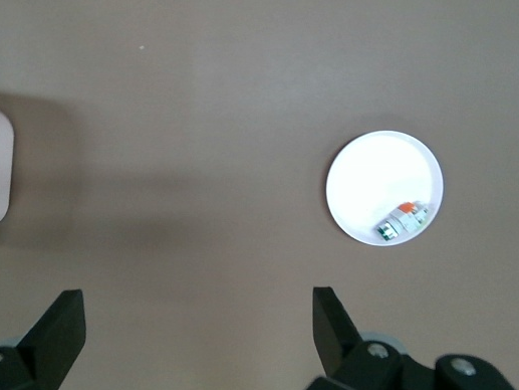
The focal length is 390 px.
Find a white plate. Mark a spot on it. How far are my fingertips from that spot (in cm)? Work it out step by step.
Where the fingertips would meet: pixel (198, 296), depth: about 16.4 cm
White plate: pixel (385, 168), depth: about 62.3 cm
Ahead = object depth - fingertip depth = 62.3 - 16.4 = 45.9 cm
Right of the fingertips: about 27.1 cm
Down from the fingertips: about -3.7 cm
Straight-line distance = sqrt(ahead^2 + right^2 + down^2) = sqrt(45.9^2 + 27.1^2 + (-3.7)^2) = 53.4 cm
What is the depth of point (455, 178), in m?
0.627
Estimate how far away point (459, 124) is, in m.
0.620
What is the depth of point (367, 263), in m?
0.642
